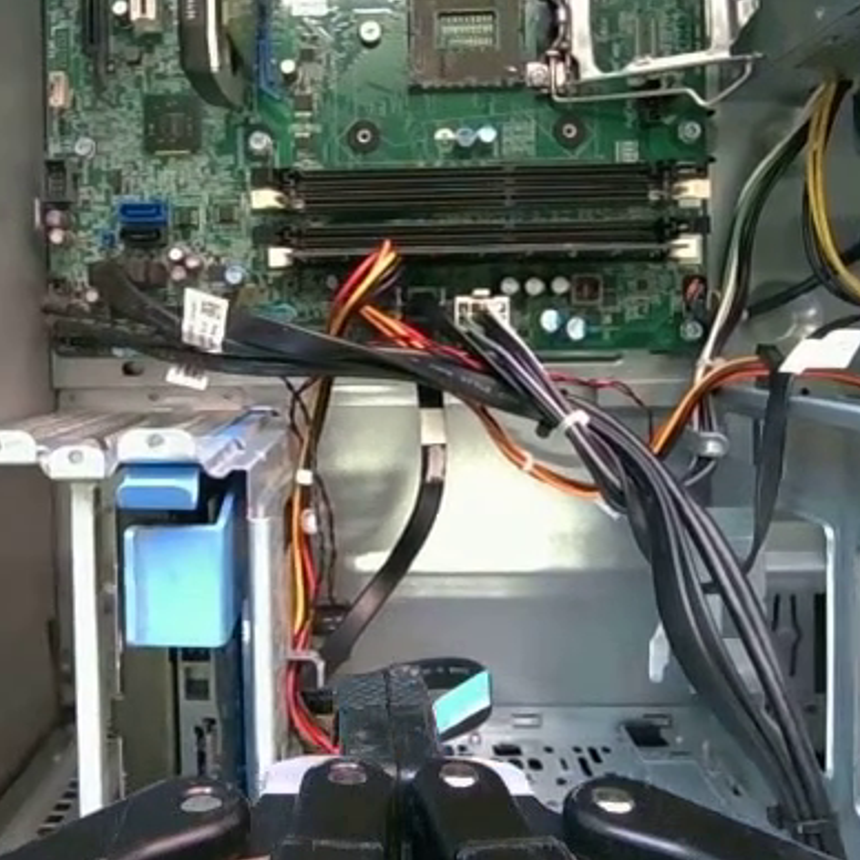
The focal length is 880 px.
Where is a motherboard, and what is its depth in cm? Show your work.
Position in the image: (506, 29)
Edges: (49, 79), (699, 79)
Size in pixels = 699 − 49 = 650 px
Real size ≈ 23.5 cm
Distance from the camera = focal length × real size ÷ size in pixels = 880 × 23.5 ÷ 650 = 31.8 cm
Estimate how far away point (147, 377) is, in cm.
34.2
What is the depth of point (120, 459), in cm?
19.1
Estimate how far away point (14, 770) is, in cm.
29.1
